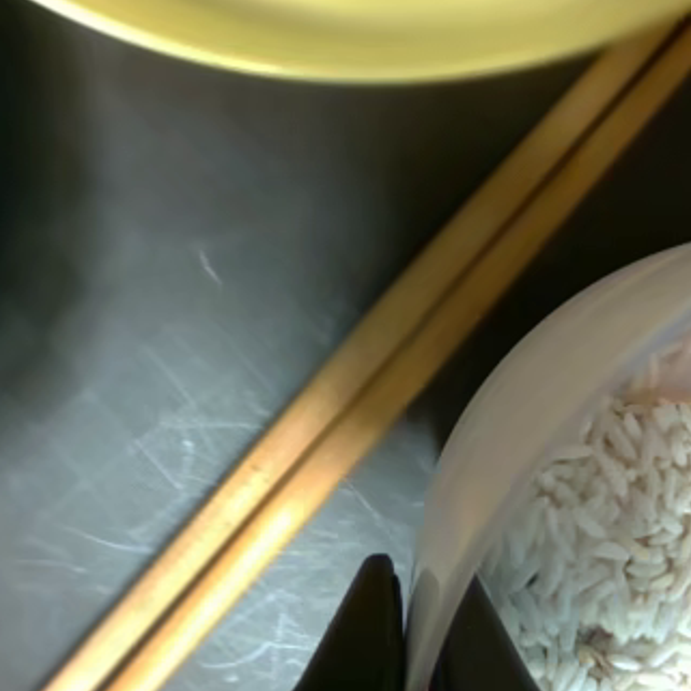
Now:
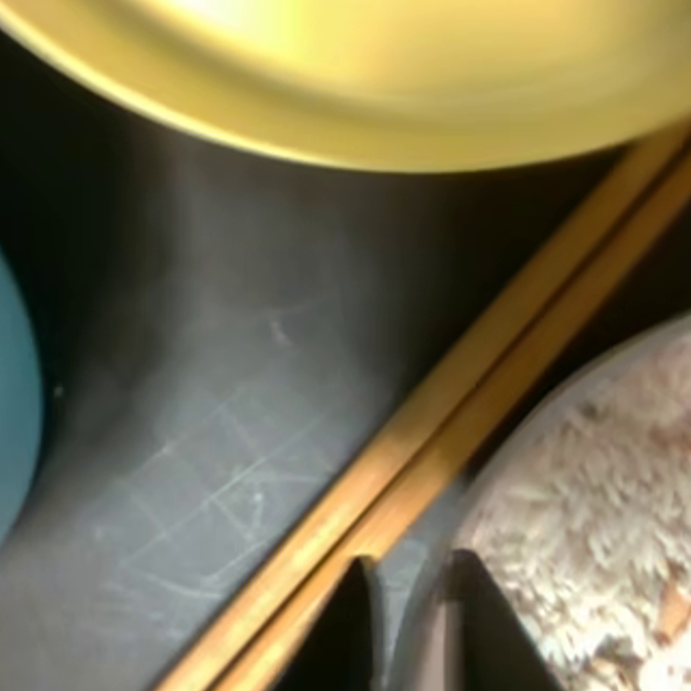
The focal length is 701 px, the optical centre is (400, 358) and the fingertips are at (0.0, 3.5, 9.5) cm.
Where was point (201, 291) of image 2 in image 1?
[120, 221]
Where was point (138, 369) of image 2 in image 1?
[53, 306]
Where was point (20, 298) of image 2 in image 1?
out of view
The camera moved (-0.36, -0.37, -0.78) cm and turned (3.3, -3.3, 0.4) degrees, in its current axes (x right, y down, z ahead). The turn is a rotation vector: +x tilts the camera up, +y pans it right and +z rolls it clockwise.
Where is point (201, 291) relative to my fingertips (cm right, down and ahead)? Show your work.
In image 1: (120, 221)
Lens distortion: small
Corrected for the turn = (120, 221) rotated by (-3.3, 3.3, -0.4) degrees = (167, 267)
Parallax in x = 167 - 201 = -34 px
Pixels from centre = 167 - 400 = -233 px
Depth = (focal length × move right - pixels from centre × move ahead) / parallax = (701 × (-0.36) - (-233) × (-0.78)) / (-34) = (-252.36 - 181.74) / (-34) = -434.1 / (-34) = 12.8 cm
Right of the camera = (x - centre x) × depth / focal length = (201 - 400) × 12.8 / 701 = -3.6 cm
Down from the camera = (y - centre y) × depth / focal length = (291 - 358) × 12.8 / 701 = -1.2 cm
Offset = (right, down, depth) - fingertips = (-3.6, -1.2, 12.8) - (0.0, 3.5, 9.5) = (-3.6, -4.7, 3.3) cm
Between the fingers? no
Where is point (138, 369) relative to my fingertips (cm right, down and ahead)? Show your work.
In image 1: (53, 306)
Lens distortion: small
Corrected for the turn = (53, 306) rotated by (-3.3, 3.3, -0.4) degrees = (103, 350)
Parallax in x = 103 - 138 = -35 px
Pixels from centre = 103 - 400 = -297 px
Depth = (focal length × move right - pixels from centre × move ahead) / parallax = (701 × (-0.36) - (-297) × (-0.78)) / (-35) = (-252.36 - 231.66) / (-35) = -484.02 / (-35) = 13.8 cm
Right of the camera = (x - centre x) × depth / focal length = (138 - 400) × 13.8 / 701 = -5.2 cm
Down from the camera = (y - centre y) × depth / focal length = (369 - 358) × 13.8 / 701 = 0.2 cm
Offset = (right, down, depth) - fingertips = (-5.2, 0.2, 13.8) - (0.0, 3.5, 9.5) = (-5.2, -3.3, 4.3) cm
Between the fingers? no
